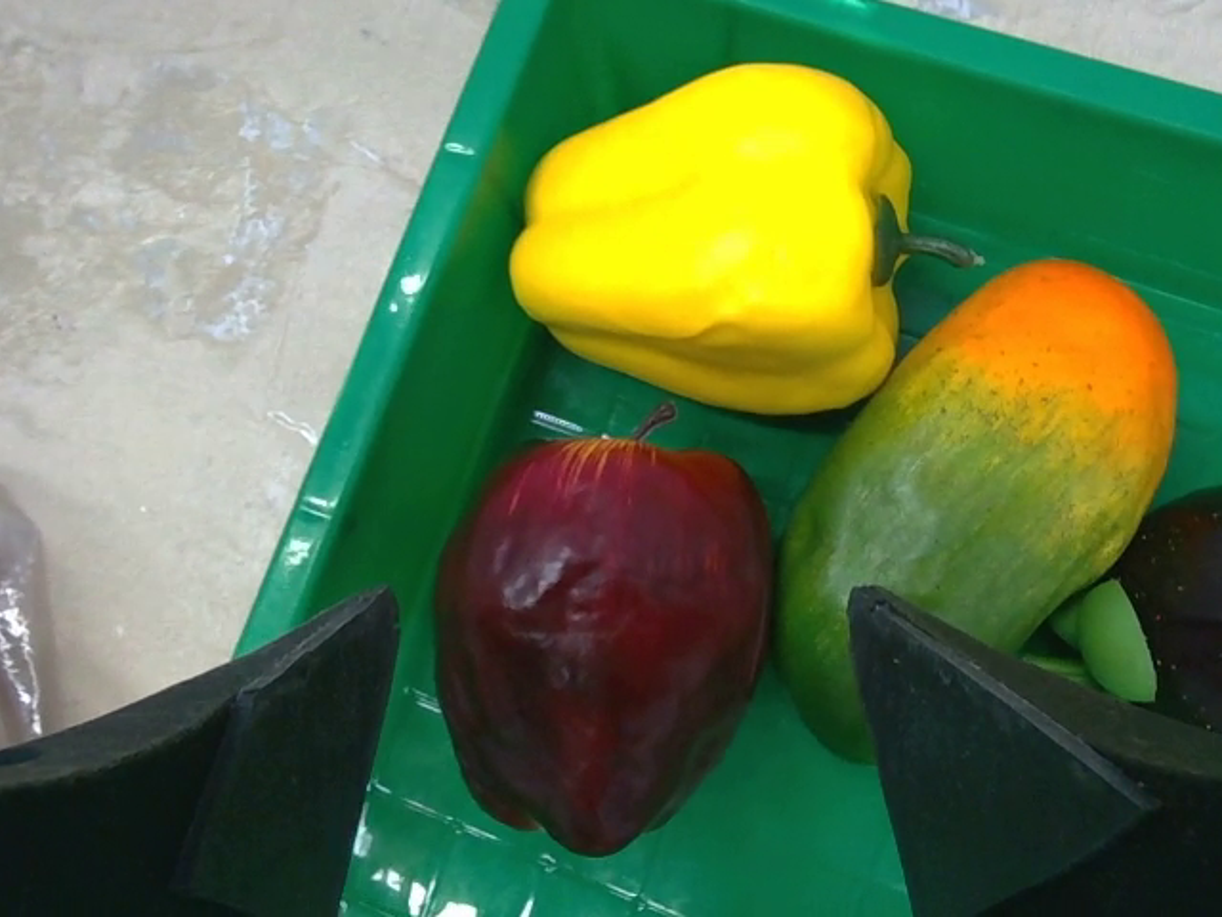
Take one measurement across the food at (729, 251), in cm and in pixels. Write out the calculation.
Real size ≈ 7.9 cm
Opposite edges: (635, 109), (833, 408)
Size in pixels = √((833 - 635)² + (408 - 109)²) = 359 px
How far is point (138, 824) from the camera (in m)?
0.071
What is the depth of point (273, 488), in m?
0.237
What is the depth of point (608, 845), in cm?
15.5
